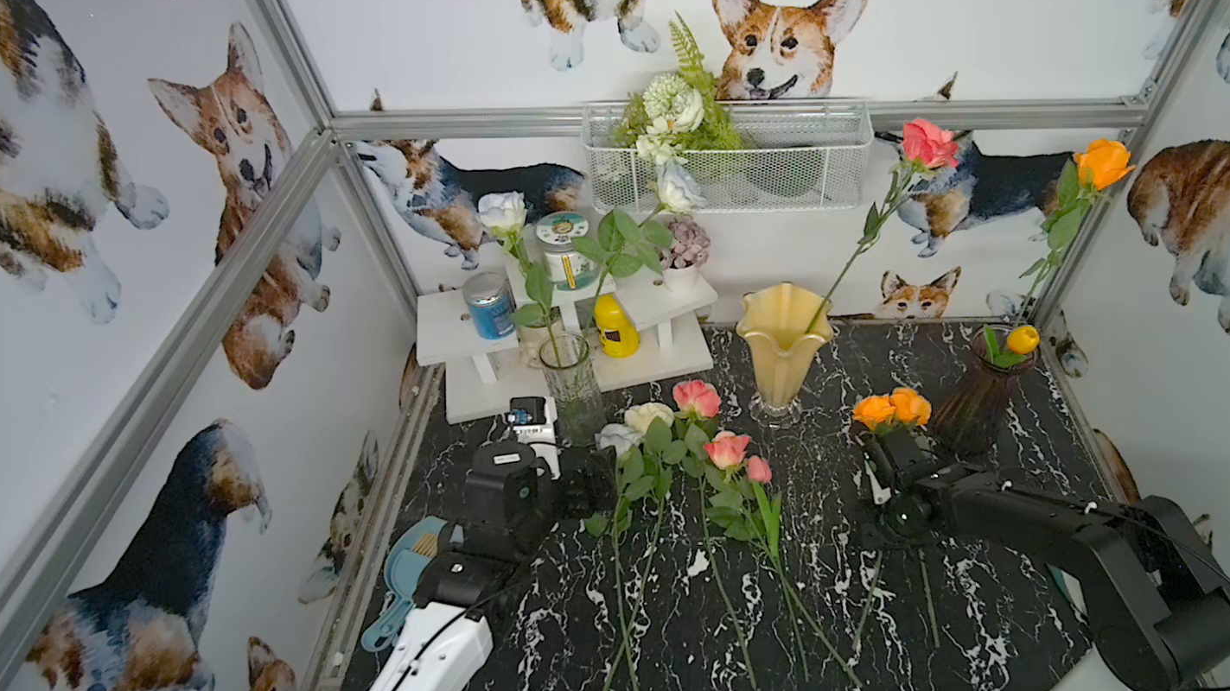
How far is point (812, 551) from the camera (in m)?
0.946
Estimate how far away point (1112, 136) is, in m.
0.997
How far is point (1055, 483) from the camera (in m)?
1.021
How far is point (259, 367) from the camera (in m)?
0.798
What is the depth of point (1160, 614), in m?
0.471
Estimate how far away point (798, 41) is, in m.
0.890
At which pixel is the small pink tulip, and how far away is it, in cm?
(761, 472), 99.5 cm
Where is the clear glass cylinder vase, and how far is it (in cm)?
(571, 381), 98.9 cm
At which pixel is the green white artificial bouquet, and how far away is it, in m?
(681, 116), 0.790 m
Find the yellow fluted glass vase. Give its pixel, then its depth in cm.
(785, 326), 101.8 cm
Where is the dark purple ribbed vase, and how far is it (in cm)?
(1008, 351), 81.4 cm
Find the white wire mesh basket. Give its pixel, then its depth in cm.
(792, 154), 86.3 cm
